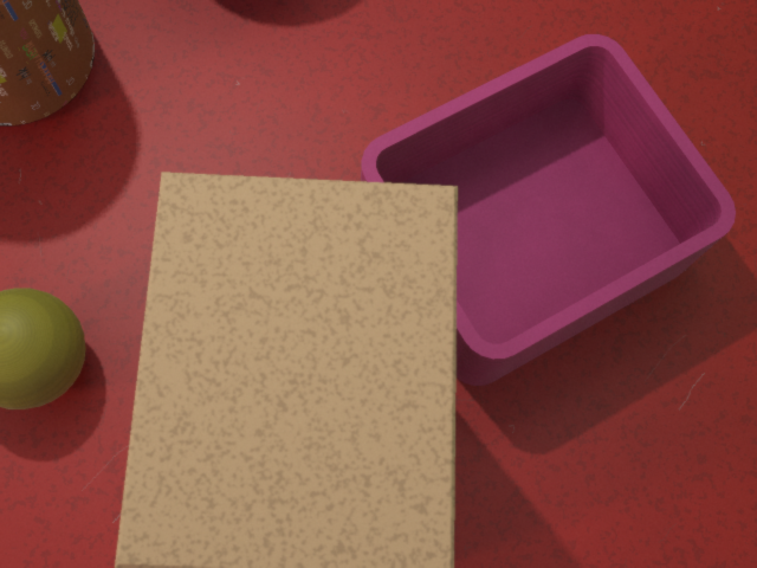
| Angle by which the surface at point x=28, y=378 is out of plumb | 41° |
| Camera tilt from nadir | 18° |
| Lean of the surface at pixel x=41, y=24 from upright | 0° |
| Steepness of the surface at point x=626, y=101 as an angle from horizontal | 90° |
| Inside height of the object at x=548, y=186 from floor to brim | 40 mm |
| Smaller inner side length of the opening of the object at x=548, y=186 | 81 mm |
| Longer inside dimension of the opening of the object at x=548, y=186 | 101 mm |
